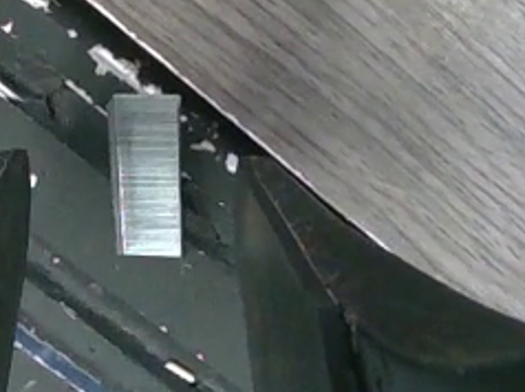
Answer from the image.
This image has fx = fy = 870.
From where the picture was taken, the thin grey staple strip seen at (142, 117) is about 16 cm away.
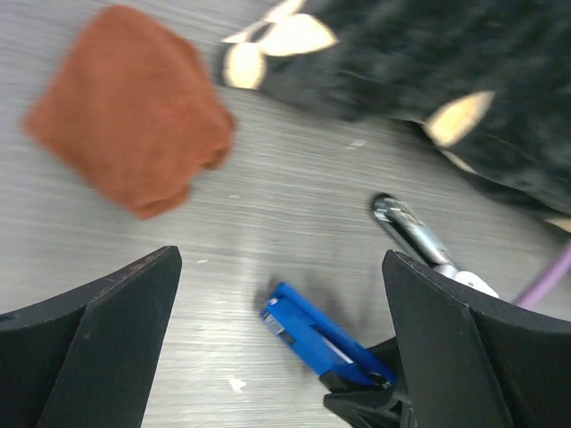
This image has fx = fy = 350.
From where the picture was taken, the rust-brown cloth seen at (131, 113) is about 28 cm away.
